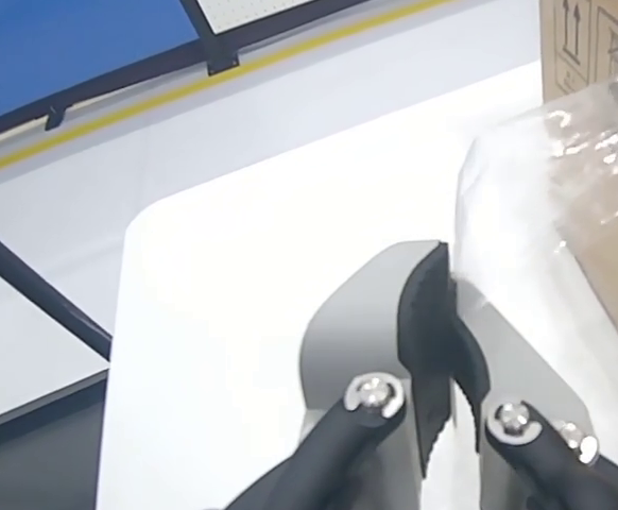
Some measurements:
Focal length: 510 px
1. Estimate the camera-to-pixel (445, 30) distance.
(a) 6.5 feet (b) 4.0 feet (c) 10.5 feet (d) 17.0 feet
(a) 6.5 feet
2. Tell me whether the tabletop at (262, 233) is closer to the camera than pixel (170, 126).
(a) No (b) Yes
(b) Yes
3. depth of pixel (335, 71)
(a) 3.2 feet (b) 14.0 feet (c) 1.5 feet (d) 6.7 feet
(d) 6.7 feet
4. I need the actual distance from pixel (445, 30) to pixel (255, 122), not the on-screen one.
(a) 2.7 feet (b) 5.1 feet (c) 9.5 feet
(a) 2.7 feet
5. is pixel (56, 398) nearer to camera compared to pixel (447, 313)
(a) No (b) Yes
(a) No
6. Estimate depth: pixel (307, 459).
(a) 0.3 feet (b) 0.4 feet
(a) 0.3 feet
